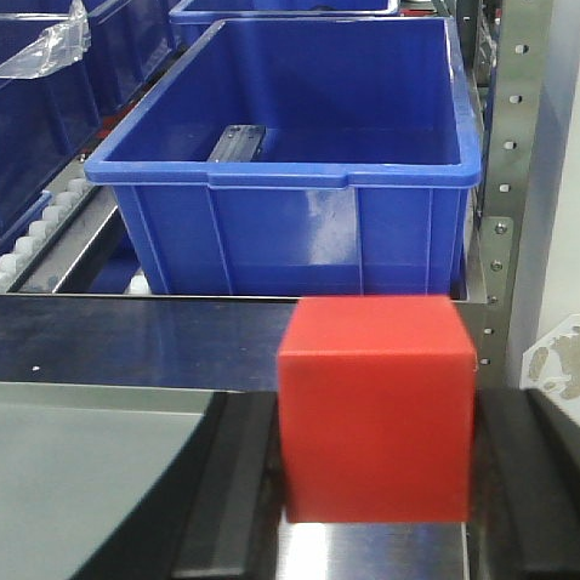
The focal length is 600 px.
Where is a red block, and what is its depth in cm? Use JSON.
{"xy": [377, 410], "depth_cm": 10.6}
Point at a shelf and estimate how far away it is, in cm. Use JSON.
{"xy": [132, 325], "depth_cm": 55.4}
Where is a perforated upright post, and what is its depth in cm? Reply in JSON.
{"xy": [509, 180], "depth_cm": 67.5}
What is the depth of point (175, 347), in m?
0.53
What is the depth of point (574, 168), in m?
0.76
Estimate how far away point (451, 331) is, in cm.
10.7
